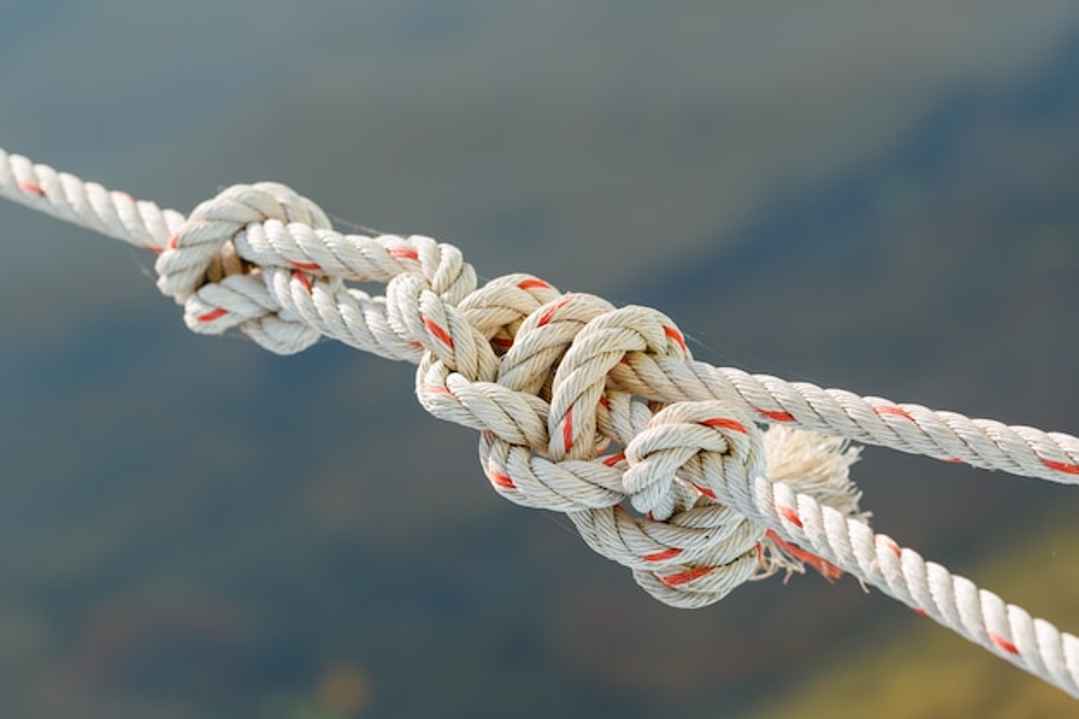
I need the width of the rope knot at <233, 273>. About 3.8 centimetres.
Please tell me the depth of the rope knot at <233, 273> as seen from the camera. About 49.5 centimetres.
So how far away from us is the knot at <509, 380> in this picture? About 42.5 centimetres.
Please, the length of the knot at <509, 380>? About 16.6 centimetres.
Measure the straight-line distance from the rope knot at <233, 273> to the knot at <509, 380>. About 10.7 centimetres.
